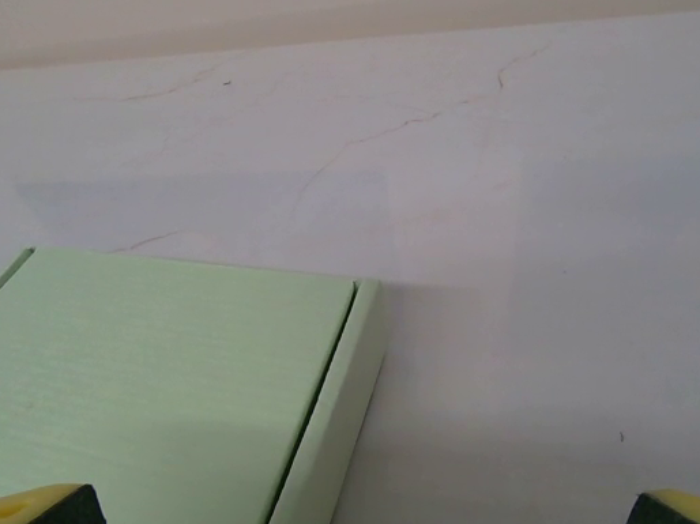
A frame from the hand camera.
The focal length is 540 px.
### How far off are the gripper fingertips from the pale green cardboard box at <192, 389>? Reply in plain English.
The Euclidean distance from the gripper fingertips to the pale green cardboard box at <192, 389> is 0.082 m.

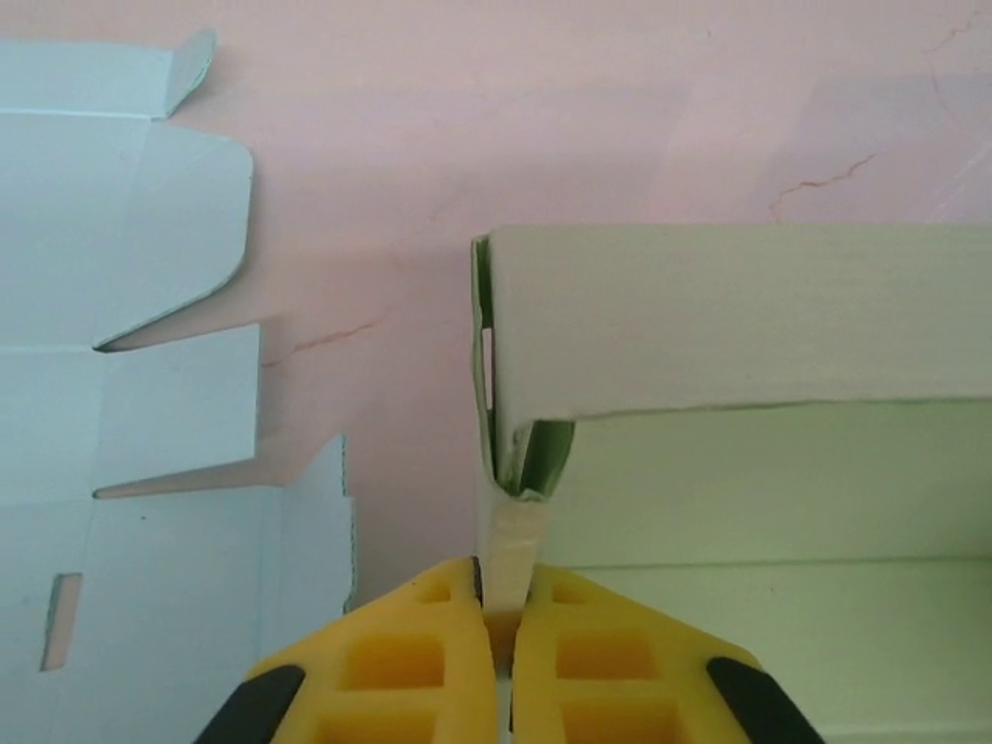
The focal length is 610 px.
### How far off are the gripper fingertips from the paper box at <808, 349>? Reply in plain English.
The Euclidean distance from the gripper fingertips to the paper box at <808, 349> is 0.056 m.

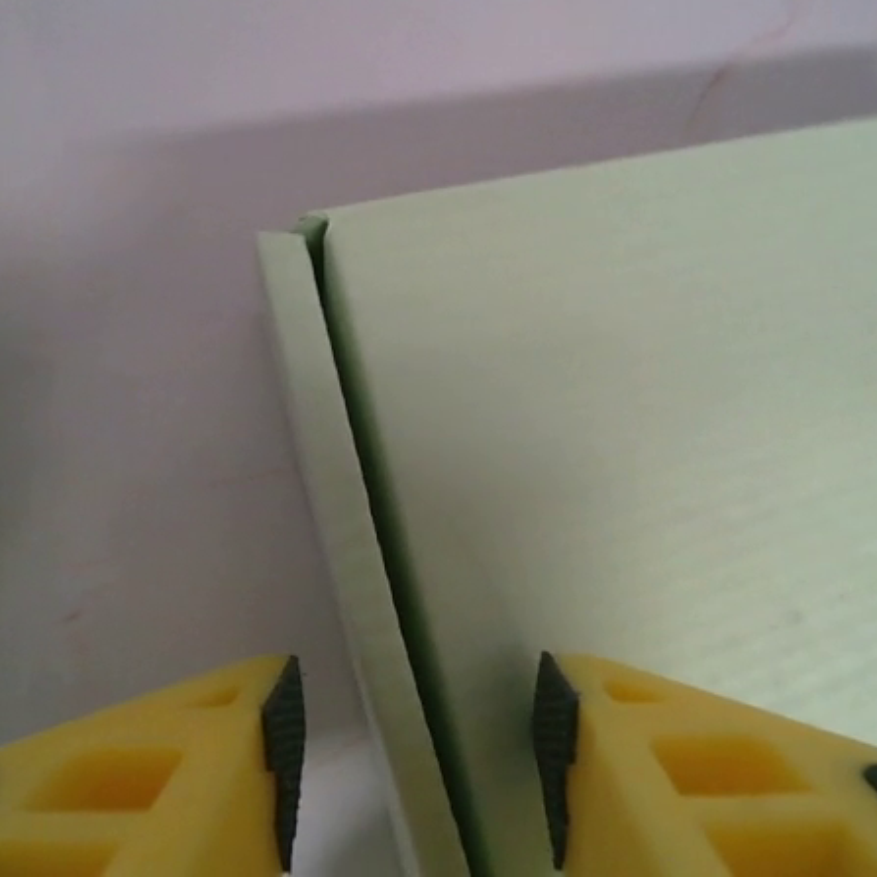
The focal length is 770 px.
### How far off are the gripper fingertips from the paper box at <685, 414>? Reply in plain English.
The Euclidean distance from the gripper fingertips to the paper box at <685, 414> is 0.056 m.

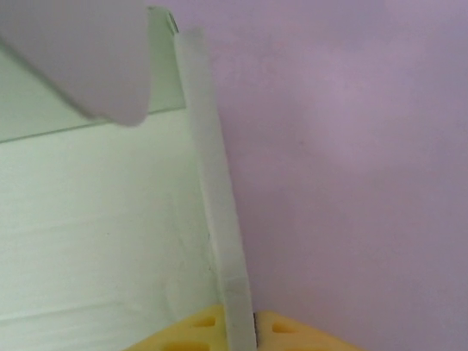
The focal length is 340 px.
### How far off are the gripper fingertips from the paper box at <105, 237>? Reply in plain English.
The Euclidean distance from the gripper fingertips to the paper box at <105, 237> is 0.049 m.

